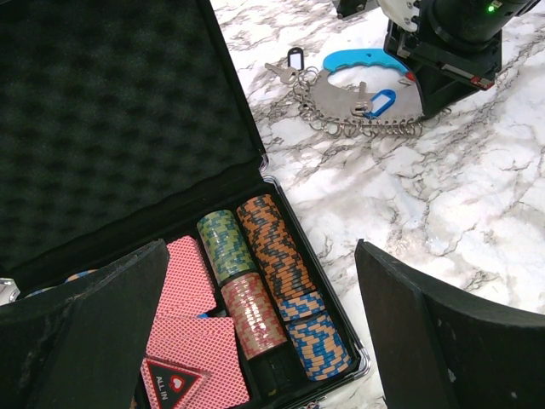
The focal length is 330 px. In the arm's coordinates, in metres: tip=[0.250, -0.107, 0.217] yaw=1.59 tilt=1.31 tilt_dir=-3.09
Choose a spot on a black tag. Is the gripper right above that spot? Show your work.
Black tag: pixel (173, 383)
Going straight down, the gripper lands at: (290, 305)
Gap right in the picture ≈ -0.108 m
Gap up in the picture ≈ -0.062 m
Picture right, in the arm's axes = (cos(yaw), sin(yaw)) = (cos(1.59), sin(1.59)) = (-0.019, 1.000)
Picture up, in the arm's axes = (-sin(yaw), cos(yaw)) = (-1.000, -0.019)
Move = gap right · picture right + gap up · picture up = -0.108 · (-0.019, 1.000) + (-0.062) · (-1.000, -0.019) = (0.064, -0.107) m
New position = tip + move = (0.250, -0.107) + (0.064, -0.107) = (0.314, -0.214) m
Distance to move = √(0.064² + (-0.107)²) = 0.125 m
Lined up (within 0.02 m)? 0.125 ≥ 0.02, so no
